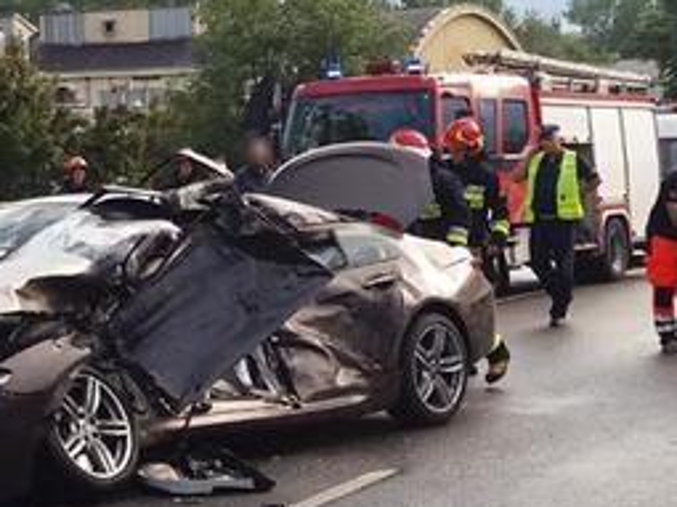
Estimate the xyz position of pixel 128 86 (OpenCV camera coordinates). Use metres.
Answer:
(-8.49, -6.77, 67.40)

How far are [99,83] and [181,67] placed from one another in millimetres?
4241

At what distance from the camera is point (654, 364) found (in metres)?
12.3

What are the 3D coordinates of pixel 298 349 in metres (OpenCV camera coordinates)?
(-0.21, 0.51, 9.02)

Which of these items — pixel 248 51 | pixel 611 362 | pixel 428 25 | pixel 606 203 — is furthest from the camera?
pixel 428 25

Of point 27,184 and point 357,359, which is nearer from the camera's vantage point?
point 357,359

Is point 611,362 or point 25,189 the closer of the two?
point 611,362

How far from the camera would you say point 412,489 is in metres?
8.14

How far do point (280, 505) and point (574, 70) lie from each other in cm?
1539

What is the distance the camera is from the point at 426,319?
9.81m

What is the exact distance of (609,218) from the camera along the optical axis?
20.8 meters

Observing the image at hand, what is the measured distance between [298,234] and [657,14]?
54.9m

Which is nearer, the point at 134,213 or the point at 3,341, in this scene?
the point at 3,341

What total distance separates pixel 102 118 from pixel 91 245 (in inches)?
805

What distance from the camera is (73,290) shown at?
319 inches

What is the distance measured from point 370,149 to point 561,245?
377 cm

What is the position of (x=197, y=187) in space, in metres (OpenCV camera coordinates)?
(-0.77, -0.37, 9.18)

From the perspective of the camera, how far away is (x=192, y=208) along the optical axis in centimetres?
886

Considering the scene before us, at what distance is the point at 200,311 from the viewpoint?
27.6 feet

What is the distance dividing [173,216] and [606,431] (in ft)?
9.07

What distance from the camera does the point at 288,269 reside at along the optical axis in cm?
877

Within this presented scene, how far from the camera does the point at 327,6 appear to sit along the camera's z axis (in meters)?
39.8

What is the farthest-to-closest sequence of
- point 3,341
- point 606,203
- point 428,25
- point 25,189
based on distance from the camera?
point 428,25 > point 25,189 > point 606,203 > point 3,341
